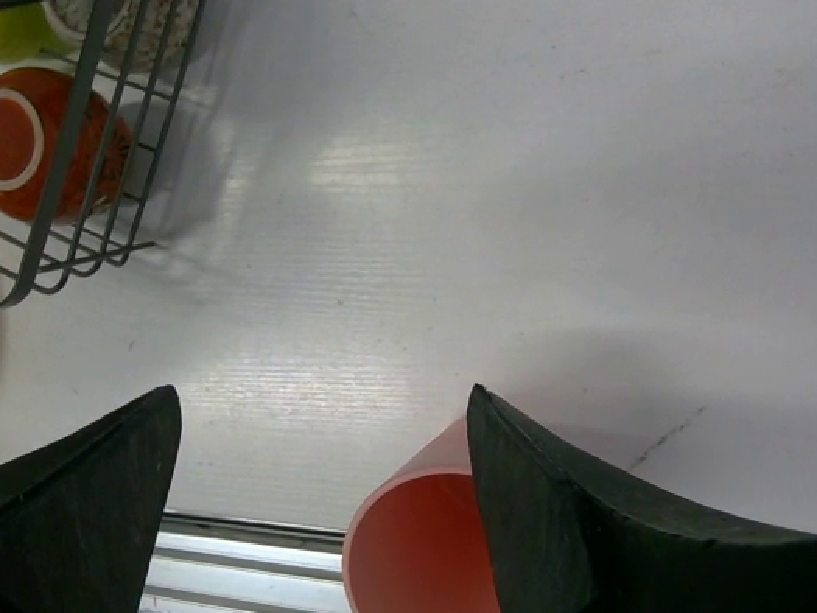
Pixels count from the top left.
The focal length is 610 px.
Tell me how far the end effector's fingertips are from the red mug near [35, 145]. No need to be exact. 23 centimeters
Relative to the gripper, how far over to the left or right is the metal rail near [237, 581]? No need to be exact. 6 centimeters left
gripper to the salmon-pink tumbler near [439, 581]: go left or go right? Right
